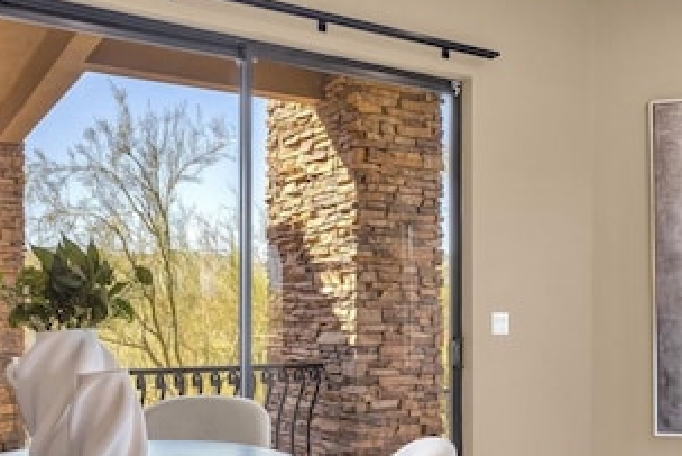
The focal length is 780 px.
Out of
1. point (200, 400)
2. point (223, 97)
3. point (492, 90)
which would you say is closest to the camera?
point (200, 400)

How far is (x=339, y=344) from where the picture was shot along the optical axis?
12.6 feet

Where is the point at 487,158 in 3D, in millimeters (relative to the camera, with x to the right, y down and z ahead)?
(766, -353, 4176)

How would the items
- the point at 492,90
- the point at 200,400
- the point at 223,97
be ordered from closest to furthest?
the point at 200,400 < the point at 223,97 < the point at 492,90

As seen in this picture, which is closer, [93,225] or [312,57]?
[93,225]

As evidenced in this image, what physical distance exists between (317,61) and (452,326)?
4.96 feet

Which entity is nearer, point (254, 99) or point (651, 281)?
point (254, 99)

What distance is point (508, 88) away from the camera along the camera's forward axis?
4300 millimetres

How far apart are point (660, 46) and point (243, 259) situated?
2.77m

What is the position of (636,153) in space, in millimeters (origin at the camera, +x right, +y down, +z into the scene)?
(1674, -406, 4572)

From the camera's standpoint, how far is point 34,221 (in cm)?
294

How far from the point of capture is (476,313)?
13.3 ft

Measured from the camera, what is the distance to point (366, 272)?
3.99m

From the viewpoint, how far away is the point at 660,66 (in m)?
4.58

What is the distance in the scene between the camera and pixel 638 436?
4384 mm

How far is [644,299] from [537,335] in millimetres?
697

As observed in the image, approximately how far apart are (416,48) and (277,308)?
1.47 m

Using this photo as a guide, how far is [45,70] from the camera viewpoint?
308cm

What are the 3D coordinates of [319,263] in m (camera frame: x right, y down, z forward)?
(-0.11, 0.18, 3.76)

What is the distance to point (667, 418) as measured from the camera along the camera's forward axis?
4.32m

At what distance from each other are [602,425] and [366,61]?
8.01ft

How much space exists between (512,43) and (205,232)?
2.07 m

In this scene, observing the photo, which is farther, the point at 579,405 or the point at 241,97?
the point at 579,405
